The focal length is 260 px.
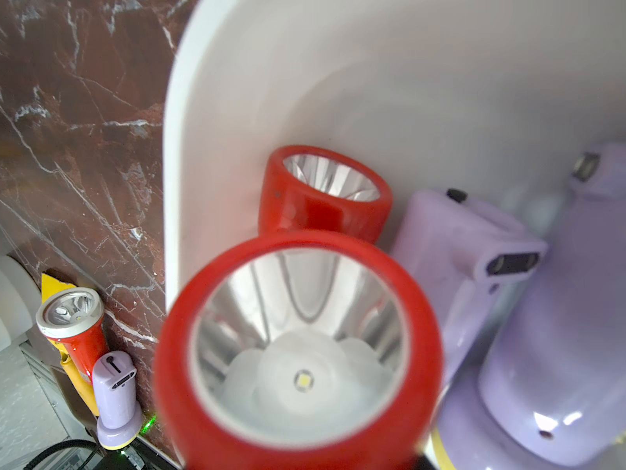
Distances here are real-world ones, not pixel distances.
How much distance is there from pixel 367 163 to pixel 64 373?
52.5 cm

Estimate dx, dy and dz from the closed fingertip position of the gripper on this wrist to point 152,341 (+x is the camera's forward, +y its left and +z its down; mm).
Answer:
(161, 156, 47)

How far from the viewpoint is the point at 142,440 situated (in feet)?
1.282

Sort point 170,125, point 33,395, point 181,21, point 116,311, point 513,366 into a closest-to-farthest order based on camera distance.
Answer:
point 170,125
point 513,366
point 181,21
point 116,311
point 33,395

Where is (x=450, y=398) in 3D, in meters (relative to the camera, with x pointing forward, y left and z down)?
(0.101, -0.052, 0.058)

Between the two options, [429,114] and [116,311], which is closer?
[429,114]

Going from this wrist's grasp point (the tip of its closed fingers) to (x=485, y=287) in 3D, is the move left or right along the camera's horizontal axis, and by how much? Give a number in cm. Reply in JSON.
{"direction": "right", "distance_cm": 5.1}

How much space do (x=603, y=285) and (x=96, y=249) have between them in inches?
12.42

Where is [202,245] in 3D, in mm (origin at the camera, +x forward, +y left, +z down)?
(86, 37, 3)

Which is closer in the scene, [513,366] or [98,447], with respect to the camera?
[513,366]

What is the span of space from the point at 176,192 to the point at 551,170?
0.115 metres

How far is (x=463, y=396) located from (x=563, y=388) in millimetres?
31

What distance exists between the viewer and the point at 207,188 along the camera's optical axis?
77 mm

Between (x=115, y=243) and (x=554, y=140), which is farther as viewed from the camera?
(x=115, y=243)

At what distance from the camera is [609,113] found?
0.254ft

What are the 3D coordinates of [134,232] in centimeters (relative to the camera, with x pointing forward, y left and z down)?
(20.1, 13.9, -0.2)

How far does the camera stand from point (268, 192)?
0.282 feet

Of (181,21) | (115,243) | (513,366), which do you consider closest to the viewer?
(513,366)

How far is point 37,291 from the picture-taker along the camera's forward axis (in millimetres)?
331

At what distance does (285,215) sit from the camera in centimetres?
8.2

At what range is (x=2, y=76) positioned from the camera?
19.6 cm

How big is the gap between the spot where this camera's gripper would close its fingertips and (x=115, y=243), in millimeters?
210

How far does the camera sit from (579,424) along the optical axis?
7.6cm

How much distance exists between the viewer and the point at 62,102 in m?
0.179

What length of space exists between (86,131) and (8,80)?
0.281 feet

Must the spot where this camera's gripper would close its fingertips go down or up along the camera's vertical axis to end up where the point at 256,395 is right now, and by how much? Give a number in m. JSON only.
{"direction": "up", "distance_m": 0.018}
